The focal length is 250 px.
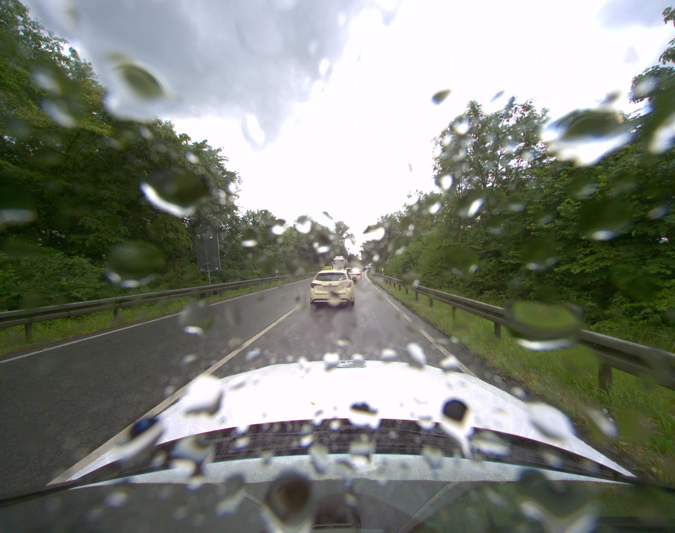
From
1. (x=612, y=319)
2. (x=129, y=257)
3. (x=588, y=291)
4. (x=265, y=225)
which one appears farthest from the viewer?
(x=265, y=225)

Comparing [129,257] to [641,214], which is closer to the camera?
[641,214]

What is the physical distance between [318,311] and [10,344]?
718 cm

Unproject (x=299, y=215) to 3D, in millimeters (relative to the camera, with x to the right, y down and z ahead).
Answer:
(-9895, -11229, 58572)

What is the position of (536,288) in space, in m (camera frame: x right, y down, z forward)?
(5.74, 0.68, 7.49)

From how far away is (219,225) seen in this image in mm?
18086

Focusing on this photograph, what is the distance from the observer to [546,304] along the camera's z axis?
8000mm

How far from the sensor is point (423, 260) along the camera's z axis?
17338 millimetres

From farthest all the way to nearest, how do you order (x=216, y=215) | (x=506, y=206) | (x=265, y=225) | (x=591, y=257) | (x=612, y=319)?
1. (x=265, y=225)
2. (x=216, y=215)
3. (x=506, y=206)
4. (x=591, y=257)
5. (x=612, y=319)

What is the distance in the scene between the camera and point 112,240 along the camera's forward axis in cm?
1089

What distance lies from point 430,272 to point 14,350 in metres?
18.2

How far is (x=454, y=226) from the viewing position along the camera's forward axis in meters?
17.2

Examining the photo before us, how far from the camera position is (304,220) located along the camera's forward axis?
5751 centimetres

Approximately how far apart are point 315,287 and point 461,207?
1367cm

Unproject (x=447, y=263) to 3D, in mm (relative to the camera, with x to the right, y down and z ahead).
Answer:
(6231, -83, 14980)

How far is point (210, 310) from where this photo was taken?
369 inches

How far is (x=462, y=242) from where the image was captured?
45.9 feet

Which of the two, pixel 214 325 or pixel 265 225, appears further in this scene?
pixel 265 225

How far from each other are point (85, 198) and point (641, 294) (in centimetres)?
1938

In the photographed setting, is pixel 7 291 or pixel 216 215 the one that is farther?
pixel 216 215

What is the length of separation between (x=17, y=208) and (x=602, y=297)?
69.0 feet

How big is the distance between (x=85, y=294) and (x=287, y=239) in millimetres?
34916

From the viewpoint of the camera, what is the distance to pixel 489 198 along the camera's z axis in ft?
35.2
